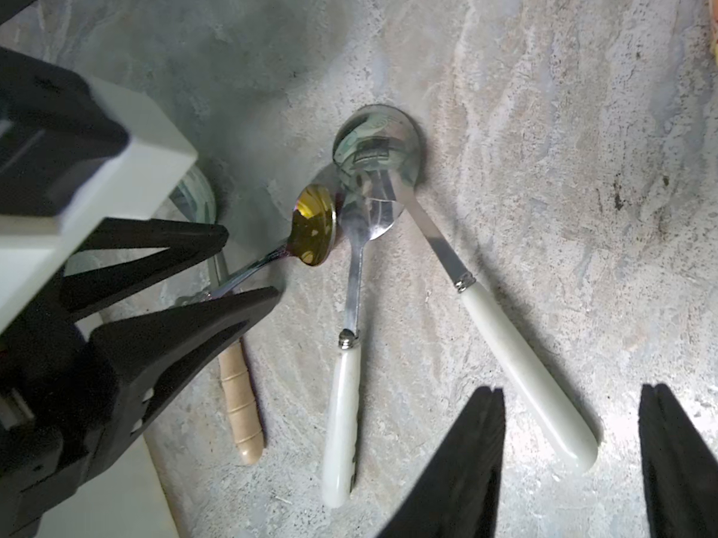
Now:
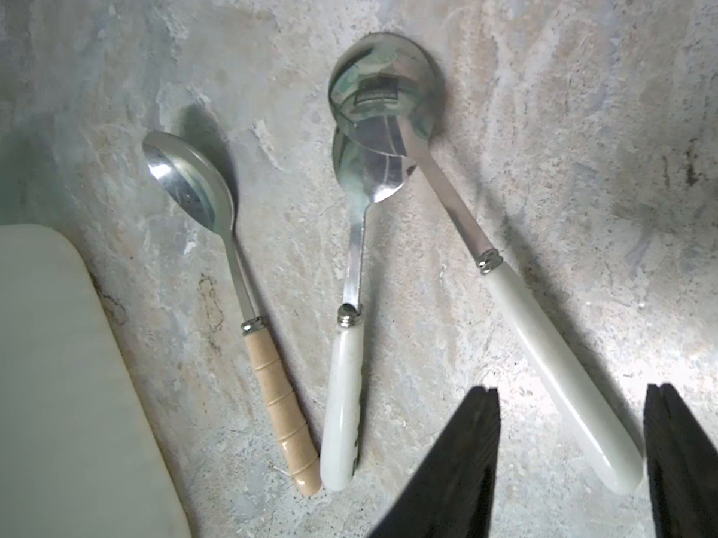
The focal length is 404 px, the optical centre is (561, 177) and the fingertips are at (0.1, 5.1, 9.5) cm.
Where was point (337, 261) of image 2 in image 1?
[337, 296]
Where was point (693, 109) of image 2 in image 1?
[615, 152]
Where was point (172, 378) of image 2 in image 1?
[180, 421]
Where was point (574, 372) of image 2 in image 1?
[539, 373]
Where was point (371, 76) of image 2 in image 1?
[367, 138]
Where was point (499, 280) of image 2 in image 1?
[474, 299]
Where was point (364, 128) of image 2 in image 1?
[361, 181]
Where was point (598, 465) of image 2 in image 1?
[562, 454]
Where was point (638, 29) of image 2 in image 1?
[571, 94]
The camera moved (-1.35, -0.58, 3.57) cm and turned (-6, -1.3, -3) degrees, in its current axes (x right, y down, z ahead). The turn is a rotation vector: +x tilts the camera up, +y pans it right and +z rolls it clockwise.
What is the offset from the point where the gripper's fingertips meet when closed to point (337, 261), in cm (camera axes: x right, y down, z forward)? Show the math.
Match in image 1: (337, 296)
Lens distortion: small, but non-square pixels can throw off triangulation
Estimated depth: about 17.2 cm
Right of the camera: about -9.6 cm
Down from the camera: about 3.4 cm
From the fingertips = (right, down, depth) - fingertips = (-9.6, 3.4, 17.2) - (0.1, 5.1, 9.5) = (-9.7, -1.7, 7.7) cm
Between the fingers? no
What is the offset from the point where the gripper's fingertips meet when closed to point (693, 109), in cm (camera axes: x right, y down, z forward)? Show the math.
Match in image 1: (615, 152)
Lens distortion: small
Without the rotation = (615, 152) rotated by (6, 1.3, 3) degrees = (627, 112)
Parallax in x = 627 - 693 = -66 px
Pixels from centre = 627 - 561 = 66 px
Depth = (focal length * move right - pixels from centre * move ahead) / parallax = (404 * (-1.35) - 66 * 3.57) / (-66) = (-545.4 - 235.62) / (-66) = -781.02 / (-66) = 11.8 cm
Right of the camera: about 3.9 cm
Down from the camera: about -1.8 cm
From the fingertips = (right, down, depth) - fingertips = (3.9, -1.8, 11.8) - (0.1, 5.1, 9.5) = (3.8, -6.9, 2.3) cm
Between the fingers? no
